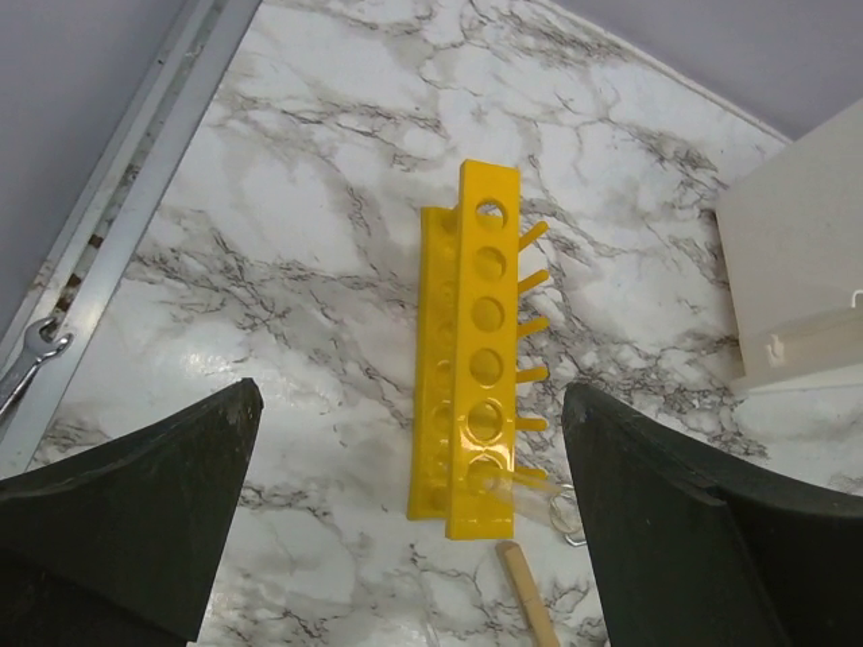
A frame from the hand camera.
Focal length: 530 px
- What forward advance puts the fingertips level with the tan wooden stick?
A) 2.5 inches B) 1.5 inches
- B
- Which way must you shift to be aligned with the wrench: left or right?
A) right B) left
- B
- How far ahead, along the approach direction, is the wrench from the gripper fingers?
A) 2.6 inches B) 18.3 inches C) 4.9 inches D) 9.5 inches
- C
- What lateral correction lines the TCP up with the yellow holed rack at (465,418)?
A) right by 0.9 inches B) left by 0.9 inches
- A
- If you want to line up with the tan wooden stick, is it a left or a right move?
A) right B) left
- A
